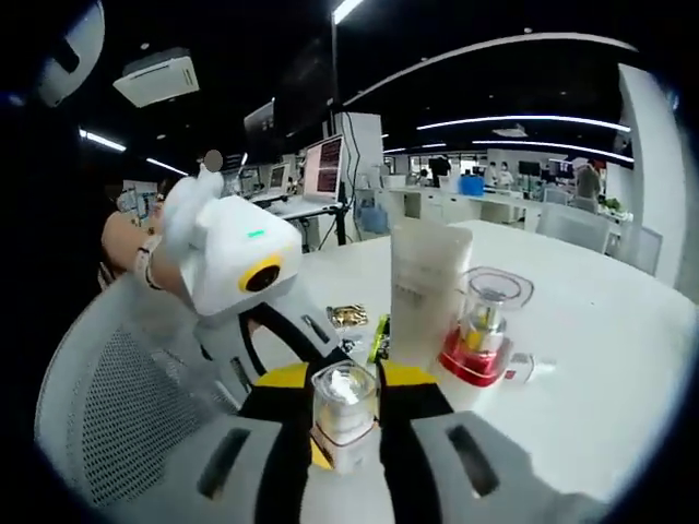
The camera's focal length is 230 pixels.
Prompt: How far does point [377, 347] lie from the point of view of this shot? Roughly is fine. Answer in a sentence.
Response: The distance between the lens and point [377, 347] is 11 inches.

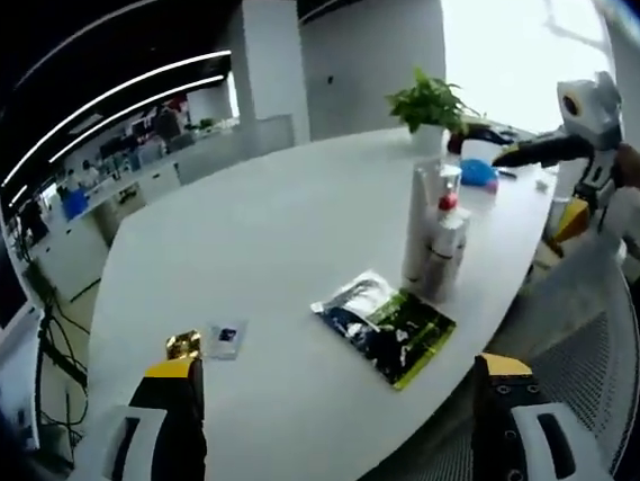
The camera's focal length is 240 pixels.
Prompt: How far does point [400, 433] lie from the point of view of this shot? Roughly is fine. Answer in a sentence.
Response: The distance between the lens and point [400, 433] is 6 inches.

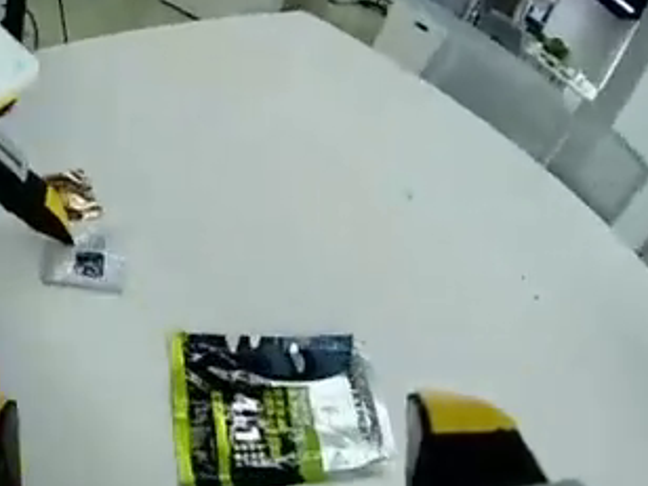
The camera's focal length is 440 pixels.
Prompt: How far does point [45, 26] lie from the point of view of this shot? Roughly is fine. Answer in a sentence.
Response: The distance between the lens and point [45, 26] is 69 inches.

